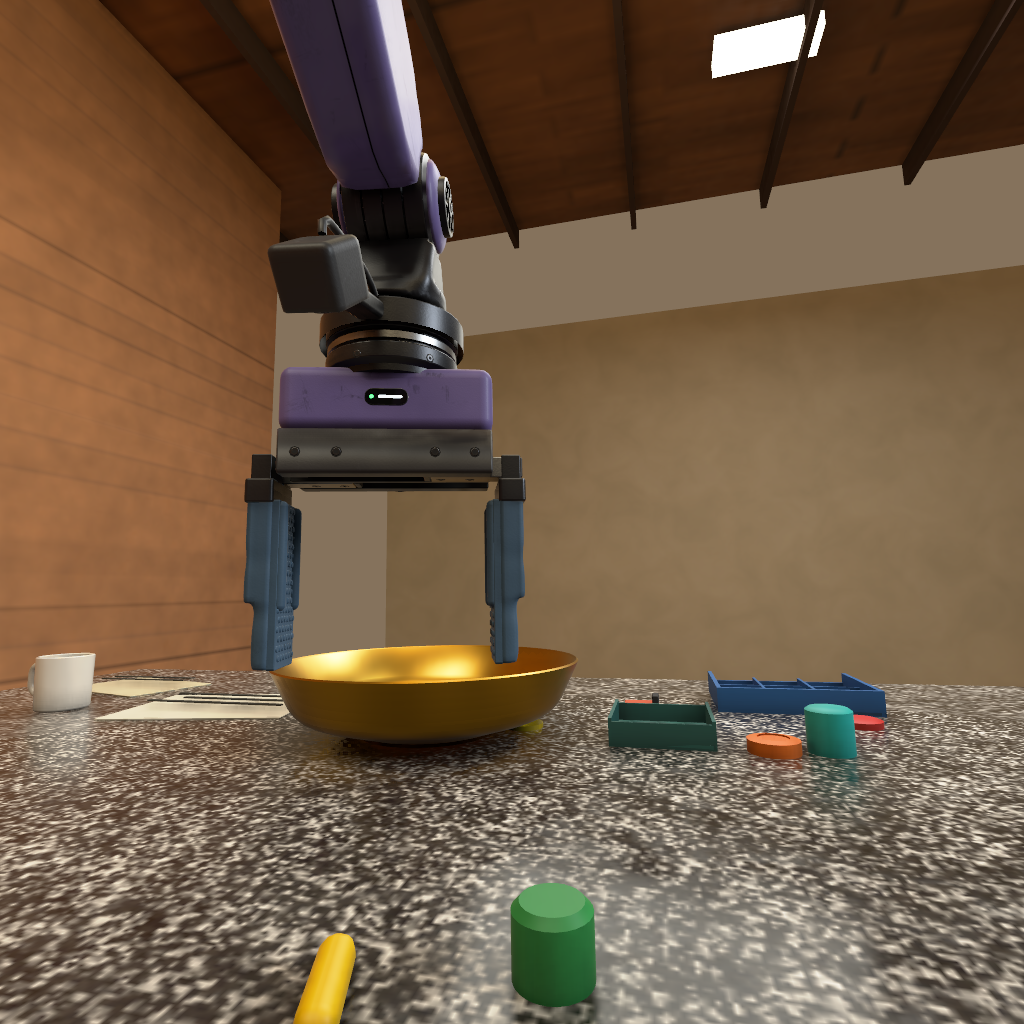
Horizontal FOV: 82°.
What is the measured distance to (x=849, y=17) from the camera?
230.1 centimetres

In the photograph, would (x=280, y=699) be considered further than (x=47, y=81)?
No

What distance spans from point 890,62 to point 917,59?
10.8 cm

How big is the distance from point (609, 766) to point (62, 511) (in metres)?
2.124

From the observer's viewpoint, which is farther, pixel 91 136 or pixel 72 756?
pixel 91 136

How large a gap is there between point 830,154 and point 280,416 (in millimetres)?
3751

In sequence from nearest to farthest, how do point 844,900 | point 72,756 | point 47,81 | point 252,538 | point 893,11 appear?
point 252,538 → point 844,900 → point 72,756 → point 47,81 → point 893,11

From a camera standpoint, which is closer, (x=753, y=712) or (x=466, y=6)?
(x=753, y=712)

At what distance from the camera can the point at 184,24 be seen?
2.286m

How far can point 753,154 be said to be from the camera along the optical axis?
9.914ft

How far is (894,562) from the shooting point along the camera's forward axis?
13.383ft

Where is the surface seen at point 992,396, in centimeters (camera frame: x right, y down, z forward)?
(334.3, -80.3, 405.9)

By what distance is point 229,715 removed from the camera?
2.864 ft

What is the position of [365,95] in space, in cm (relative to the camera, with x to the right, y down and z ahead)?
(-5.7, -16.3, 22.9)

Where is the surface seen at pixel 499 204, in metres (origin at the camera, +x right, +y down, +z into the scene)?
(-0.068, -1.685, 3.198)

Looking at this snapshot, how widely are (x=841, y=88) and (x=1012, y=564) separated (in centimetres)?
319.6

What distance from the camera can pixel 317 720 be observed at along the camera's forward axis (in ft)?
2.084

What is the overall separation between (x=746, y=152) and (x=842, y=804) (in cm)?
340.9

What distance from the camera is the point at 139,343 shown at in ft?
7.510

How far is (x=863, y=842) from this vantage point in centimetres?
41.4

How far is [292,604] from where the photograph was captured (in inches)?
10.92

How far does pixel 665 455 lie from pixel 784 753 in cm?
410.8

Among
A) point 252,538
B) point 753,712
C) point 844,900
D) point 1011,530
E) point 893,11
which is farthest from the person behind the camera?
point 1011,530
